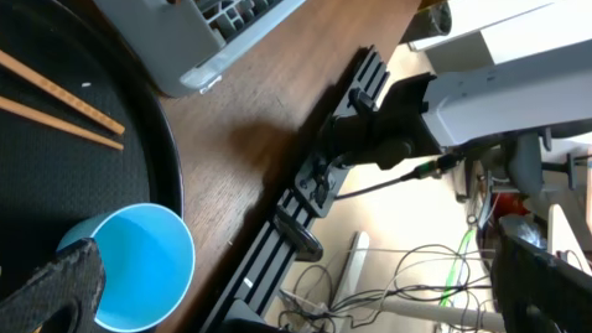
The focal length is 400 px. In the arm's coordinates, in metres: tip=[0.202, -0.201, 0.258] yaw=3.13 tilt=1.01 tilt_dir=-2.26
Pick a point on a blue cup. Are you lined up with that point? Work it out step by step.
Blue cup: pixel (141, 235)
Spot straight below the gripper: (24, 233)
Gap right in the image ≈ 0.067 m
Gap up in the image ≈ 0.000 m
Image right, in the arm's axes = (cos(yaw), sin(yaw)) = (cos(3.13), sin(3.13)) = (-1.000, 0.012)
Image up, in the arm's axes = (-sin(yaw), cos(yaw)) = (-0.012, -1.000)
Move = gap right × image right + gap up × image up = 0.067 × (-1.000, 0.012) + 0.000 × (-0.012, -1.000) = (-0.067, 0.001) m
Target = tip + move = (0.202, -0.201) + (-0.067, 0.001) = (0.135, -0.200) m
Length of the move = √((-0.067)² + 0.001²) = 0.067 m
Lined up (within 0.02 m)? 0.067 ≥ 0.02, so no
